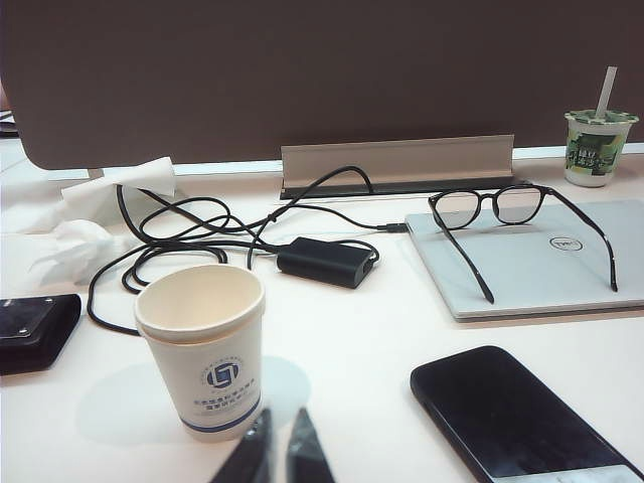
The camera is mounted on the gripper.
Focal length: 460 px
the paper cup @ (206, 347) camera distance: 25 centimetres
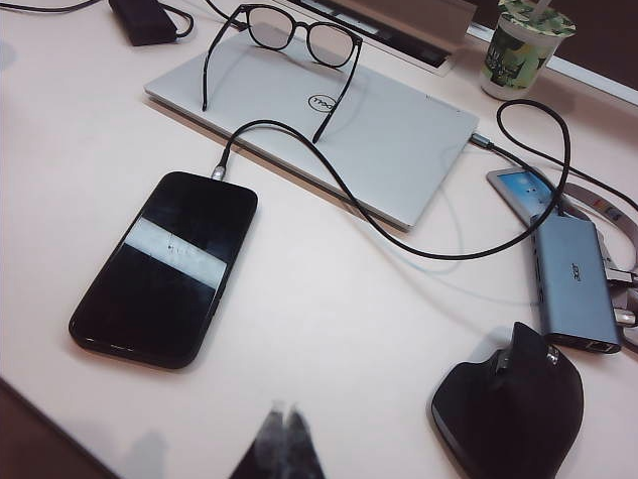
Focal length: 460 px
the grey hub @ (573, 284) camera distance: 36 centimetres
